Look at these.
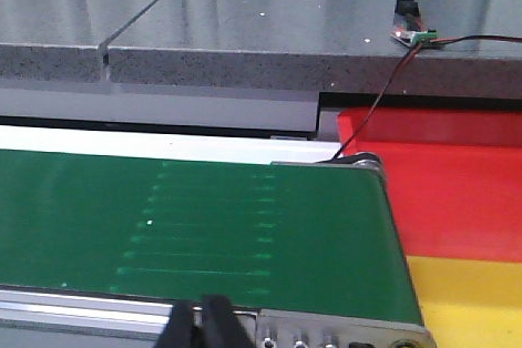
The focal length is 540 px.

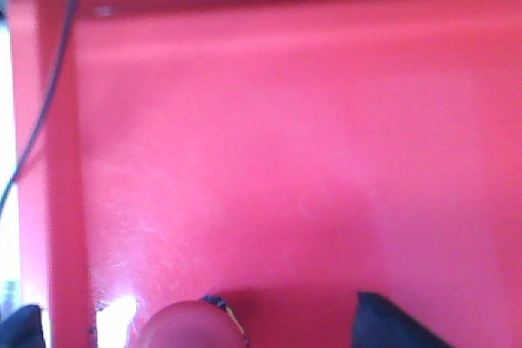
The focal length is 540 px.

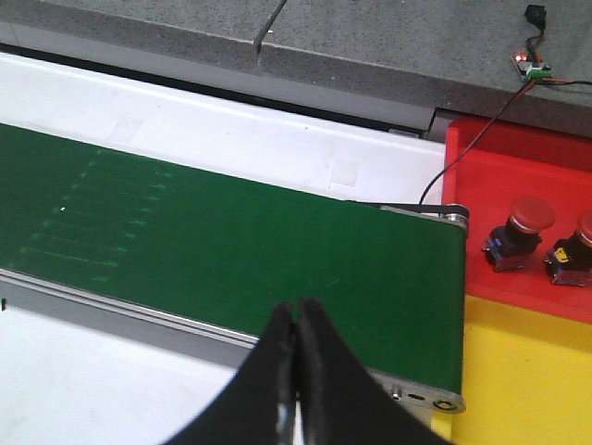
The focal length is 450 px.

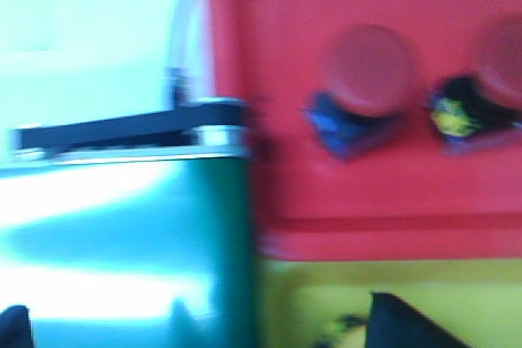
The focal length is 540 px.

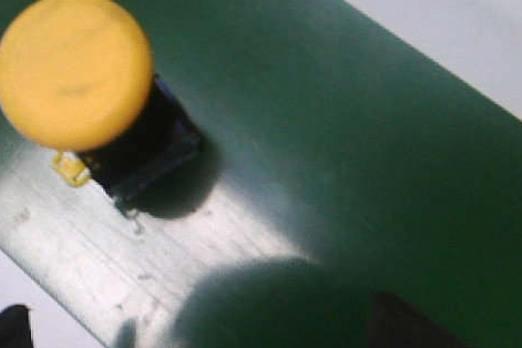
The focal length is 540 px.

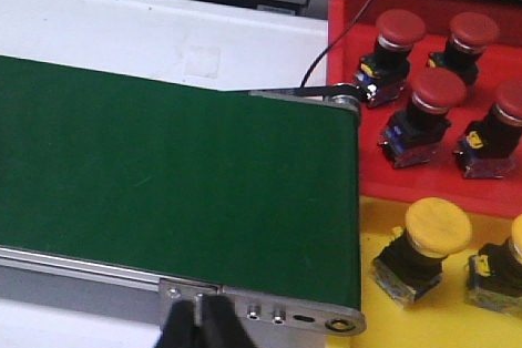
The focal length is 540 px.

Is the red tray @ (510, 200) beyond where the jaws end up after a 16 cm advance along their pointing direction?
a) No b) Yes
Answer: b
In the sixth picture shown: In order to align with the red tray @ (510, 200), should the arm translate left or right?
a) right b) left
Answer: a
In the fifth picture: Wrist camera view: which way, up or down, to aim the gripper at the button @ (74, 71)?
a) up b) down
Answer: a
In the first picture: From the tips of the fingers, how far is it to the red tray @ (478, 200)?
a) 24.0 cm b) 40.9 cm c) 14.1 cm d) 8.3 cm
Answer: b
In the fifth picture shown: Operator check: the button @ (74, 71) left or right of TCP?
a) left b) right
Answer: a
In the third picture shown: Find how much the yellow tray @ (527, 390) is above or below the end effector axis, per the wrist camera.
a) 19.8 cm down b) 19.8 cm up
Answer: a
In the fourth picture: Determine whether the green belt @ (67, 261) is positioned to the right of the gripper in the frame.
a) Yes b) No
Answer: b
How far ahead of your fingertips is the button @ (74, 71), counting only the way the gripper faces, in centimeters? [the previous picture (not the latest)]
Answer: 1.7 cm
